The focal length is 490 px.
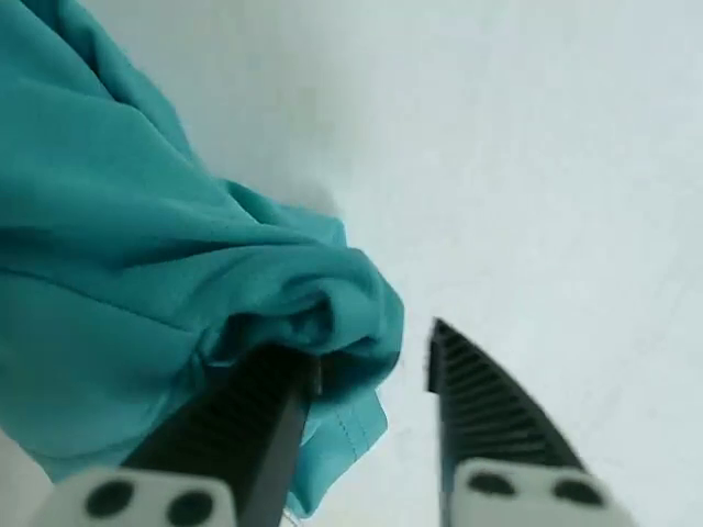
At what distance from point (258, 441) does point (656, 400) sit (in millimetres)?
183

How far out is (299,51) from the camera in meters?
0.162

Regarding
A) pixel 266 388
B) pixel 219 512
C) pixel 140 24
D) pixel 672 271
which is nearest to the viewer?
pixel 219 512

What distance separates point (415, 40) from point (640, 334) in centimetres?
14.1

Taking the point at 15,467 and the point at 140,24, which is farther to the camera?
the point at 15,467

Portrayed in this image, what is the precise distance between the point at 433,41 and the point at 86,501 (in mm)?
154

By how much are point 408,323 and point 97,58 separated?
0.131 metres

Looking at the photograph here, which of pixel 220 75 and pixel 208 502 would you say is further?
pixel 220 75

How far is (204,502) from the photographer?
7.2 cm

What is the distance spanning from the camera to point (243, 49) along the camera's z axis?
160 mm

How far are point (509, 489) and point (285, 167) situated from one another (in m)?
0.127

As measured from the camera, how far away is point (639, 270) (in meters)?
0.188

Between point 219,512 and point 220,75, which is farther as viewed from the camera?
point 220,75

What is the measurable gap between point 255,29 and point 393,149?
0.059 metres

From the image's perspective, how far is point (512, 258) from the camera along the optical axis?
0.184 meters

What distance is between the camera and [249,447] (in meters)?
0.087

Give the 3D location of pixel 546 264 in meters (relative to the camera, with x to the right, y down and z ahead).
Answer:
(0.069, 0.000, 0.186)

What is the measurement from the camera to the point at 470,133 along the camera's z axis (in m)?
0.171

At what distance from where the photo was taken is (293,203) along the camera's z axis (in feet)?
0.573

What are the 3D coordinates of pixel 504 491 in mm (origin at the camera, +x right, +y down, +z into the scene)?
(21, 34, 74)

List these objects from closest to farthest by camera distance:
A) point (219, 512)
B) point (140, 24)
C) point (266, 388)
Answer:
1. point (219, 512)
2. point (266, 388)
3. point (140, 24)

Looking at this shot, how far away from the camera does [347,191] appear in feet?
0.573

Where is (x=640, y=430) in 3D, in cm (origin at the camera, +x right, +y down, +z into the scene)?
(11.7, 7.0, 20.8)
